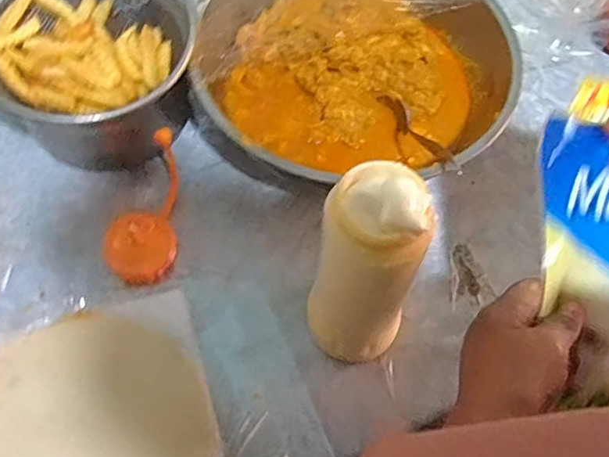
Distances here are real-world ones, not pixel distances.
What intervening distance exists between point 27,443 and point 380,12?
0.474 meters

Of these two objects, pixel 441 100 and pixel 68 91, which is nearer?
pixel 68 91

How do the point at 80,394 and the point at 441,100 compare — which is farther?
the point at 441,100

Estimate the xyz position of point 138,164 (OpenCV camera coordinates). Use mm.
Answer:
(-157, -60, 550)

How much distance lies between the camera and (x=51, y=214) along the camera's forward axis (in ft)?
1.707

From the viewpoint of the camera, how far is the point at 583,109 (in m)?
0.406

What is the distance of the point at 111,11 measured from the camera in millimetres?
528

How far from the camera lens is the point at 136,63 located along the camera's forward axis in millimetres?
492

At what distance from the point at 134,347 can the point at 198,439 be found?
89 millimetres

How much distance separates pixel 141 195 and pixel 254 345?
17.6 cm

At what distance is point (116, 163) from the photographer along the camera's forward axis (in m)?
0.543

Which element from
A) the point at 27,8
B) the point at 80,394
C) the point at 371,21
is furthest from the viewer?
the point at 371,21

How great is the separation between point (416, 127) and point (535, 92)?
0.159m

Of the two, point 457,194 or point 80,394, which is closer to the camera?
point 80,394

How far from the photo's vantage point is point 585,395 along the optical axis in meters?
0.414

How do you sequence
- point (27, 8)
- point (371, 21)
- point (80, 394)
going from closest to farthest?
point (80, 394) < point (27, 8) < point (371, 21)

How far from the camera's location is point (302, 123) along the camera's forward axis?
54.9 centimetres

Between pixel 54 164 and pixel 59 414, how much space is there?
0.753 feet

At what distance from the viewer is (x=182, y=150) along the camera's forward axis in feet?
1.830

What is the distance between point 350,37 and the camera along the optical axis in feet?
1.766

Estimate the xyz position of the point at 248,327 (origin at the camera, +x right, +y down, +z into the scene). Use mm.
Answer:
(-47, 82, 489)

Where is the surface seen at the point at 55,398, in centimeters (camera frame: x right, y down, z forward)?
(-18.7, 12.8, 44.4)

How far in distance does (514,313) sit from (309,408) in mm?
183
